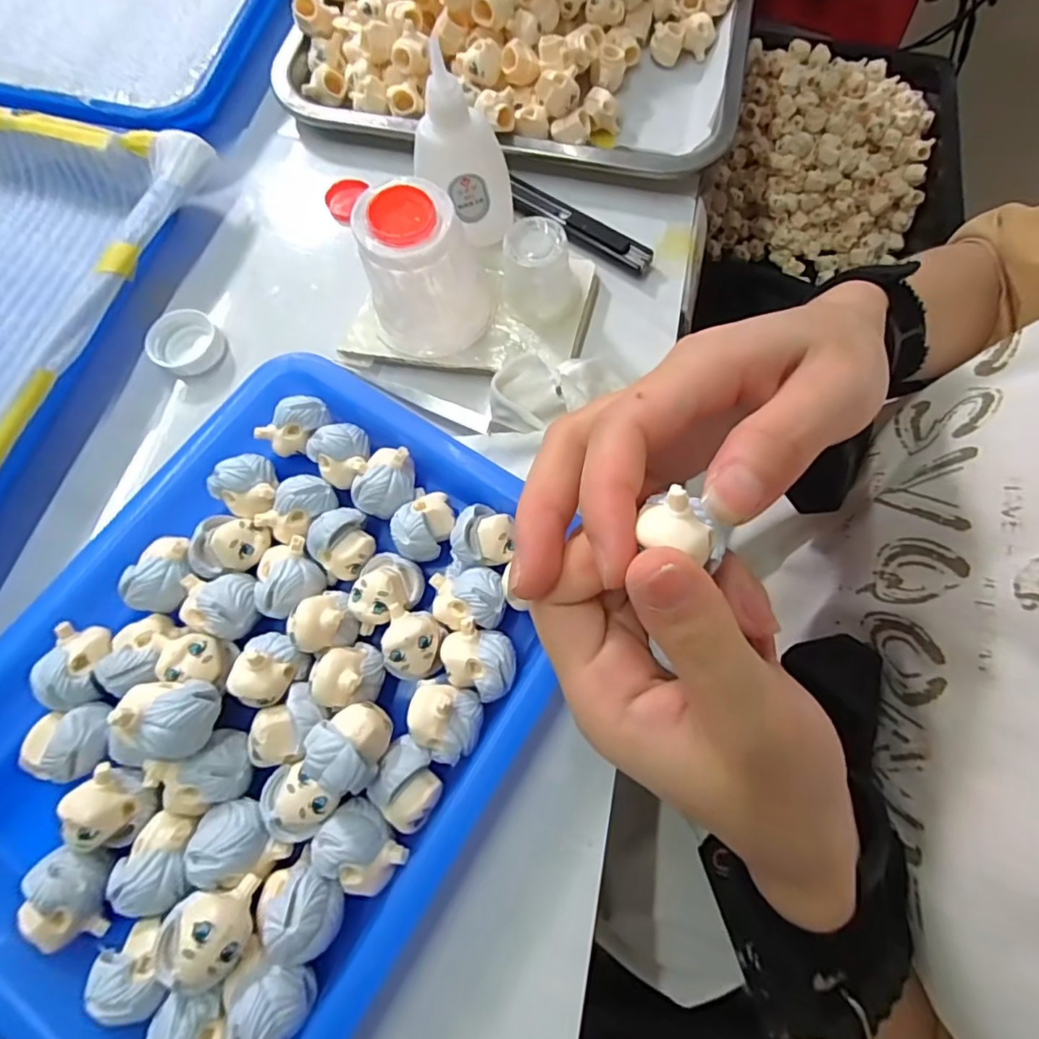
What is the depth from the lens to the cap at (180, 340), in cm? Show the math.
Opposite edges: (144, 344), (228, 344)
True span across the line of sight ≈ 4.0 cm
Span in the image = 228 − 144 = 84 px
Focal length ≈ 570 px
Distance = focal length × true span / span in the image = 570 × 4.0 / 84 = 27.1 cm
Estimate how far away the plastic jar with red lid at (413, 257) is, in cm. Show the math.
Opposite edges: (398, 179), (446, 358)
True span across the line of sight ≈ 8.1 cm
Span in the image = √((446 − 398)² + (358 − 179)²) = 185 px
Distance = focal length × true span / span in the image = 570 × 8.1 / 185 = 25.0 cm
